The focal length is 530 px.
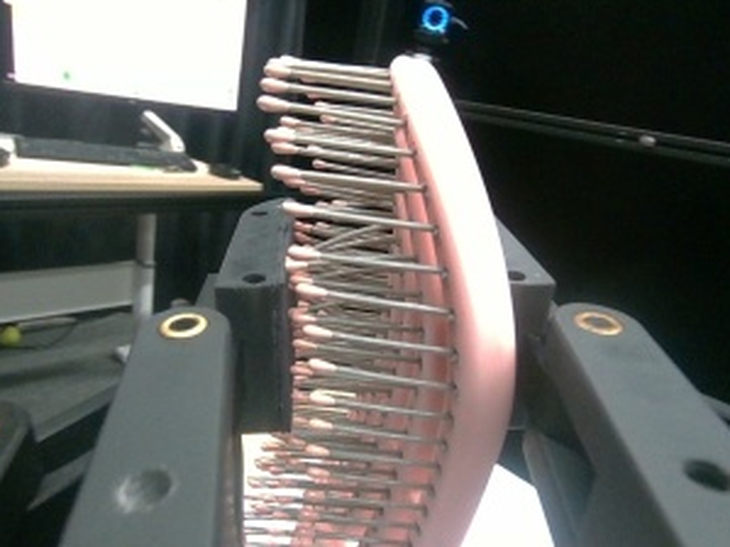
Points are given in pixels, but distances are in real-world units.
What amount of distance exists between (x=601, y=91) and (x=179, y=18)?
3.542ft

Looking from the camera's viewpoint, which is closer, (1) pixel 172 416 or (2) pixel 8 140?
(1) pixel 172 416

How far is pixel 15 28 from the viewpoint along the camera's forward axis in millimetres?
1232

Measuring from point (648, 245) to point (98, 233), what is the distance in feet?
5.051

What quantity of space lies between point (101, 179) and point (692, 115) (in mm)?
1178

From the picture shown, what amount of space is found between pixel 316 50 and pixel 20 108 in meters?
0.955

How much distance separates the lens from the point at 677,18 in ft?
3.211

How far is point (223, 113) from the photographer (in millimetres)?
1582

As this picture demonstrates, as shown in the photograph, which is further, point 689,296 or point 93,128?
point 93,128

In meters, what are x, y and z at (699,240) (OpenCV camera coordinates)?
(0.600, -0.059, 0.984)

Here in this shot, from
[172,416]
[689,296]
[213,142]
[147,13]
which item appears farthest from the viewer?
[213,142]

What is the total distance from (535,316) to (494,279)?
0.012m

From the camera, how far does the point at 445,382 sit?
8.8cm

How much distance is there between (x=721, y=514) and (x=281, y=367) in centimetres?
5.9

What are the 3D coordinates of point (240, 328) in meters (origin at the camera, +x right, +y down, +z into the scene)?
(-0.020, 0.009, 0.084)

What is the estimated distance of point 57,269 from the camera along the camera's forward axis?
1517mm

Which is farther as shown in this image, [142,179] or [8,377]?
[8,377]

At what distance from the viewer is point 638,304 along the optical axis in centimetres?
106.1

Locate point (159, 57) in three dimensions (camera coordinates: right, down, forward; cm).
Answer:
(-56.3, -59.2, 142.2)

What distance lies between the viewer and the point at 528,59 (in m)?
1.169

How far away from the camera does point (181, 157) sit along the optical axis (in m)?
1.469

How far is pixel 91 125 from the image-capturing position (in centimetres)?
172.4

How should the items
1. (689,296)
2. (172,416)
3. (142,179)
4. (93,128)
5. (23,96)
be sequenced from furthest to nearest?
(93,128)
(23,96)
(142,179)
(689,296)
(172,416)
